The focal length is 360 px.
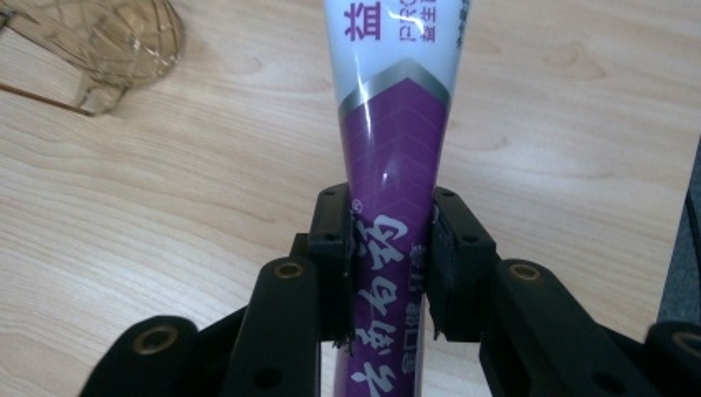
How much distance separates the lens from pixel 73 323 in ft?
0.722

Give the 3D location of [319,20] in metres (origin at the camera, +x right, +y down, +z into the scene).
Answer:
(-0.020, -0.121, 0.244)

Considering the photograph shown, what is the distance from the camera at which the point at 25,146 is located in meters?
0.241

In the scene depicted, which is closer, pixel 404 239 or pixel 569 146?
pixel 404 239

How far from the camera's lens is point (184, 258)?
22.3cm

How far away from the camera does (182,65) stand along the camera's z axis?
0.244 m

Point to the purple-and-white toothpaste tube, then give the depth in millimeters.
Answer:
(389, 205), 84 millimeters

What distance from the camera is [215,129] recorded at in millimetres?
235

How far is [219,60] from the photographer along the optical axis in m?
0.243

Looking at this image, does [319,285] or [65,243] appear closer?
[319,285]

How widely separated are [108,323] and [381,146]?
0.226m

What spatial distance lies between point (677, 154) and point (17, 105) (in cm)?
43.1

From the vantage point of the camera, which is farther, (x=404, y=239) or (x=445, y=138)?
(x=445, y=138)

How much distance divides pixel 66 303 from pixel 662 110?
389mm

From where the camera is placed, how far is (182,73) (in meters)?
0.243

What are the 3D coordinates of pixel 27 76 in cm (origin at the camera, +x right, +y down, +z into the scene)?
(-22.6, -8.5, 25.0)

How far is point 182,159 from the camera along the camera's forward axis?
0.765ft

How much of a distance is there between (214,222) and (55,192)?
0.110 meters
